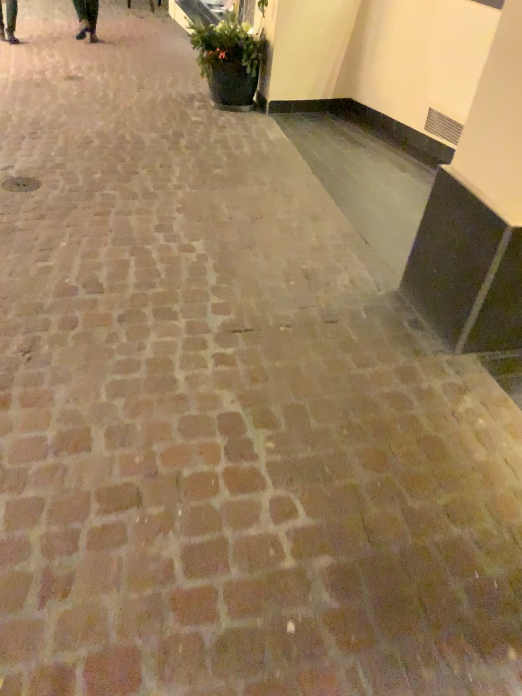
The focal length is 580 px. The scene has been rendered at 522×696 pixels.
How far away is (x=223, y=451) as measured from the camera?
1605 mm

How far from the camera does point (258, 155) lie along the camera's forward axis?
12.4ft

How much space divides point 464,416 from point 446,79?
2684 millimetres

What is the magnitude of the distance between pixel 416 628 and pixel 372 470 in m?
0.44

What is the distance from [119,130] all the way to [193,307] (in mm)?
2337

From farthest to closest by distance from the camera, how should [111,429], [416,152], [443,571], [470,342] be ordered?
[416,152] > [470,342] > [111,429] > [443,571]

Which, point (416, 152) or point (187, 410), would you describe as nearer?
point (187, 410)

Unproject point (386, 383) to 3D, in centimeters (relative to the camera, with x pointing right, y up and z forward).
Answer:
(41, -14, 190)

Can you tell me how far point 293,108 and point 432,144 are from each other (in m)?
1.33

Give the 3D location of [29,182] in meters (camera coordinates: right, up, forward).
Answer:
(-1.24, 0.85, 3.12)

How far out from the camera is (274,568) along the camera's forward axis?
4.33 ft

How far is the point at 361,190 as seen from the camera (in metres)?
3.33

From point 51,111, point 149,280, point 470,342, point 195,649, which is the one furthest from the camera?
point 51,111

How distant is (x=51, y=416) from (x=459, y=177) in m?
1.54

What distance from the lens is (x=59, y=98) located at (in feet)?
15.1

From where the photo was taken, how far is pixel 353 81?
4609 millimetres

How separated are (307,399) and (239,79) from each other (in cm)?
355

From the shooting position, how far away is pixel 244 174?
347cm

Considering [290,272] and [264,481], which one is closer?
[264,481]

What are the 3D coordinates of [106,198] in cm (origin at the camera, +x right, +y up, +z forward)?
(-80, 74, 300)

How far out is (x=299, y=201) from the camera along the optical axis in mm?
3172

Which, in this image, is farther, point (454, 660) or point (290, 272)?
point (290, 272)

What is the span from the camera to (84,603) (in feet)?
3.97
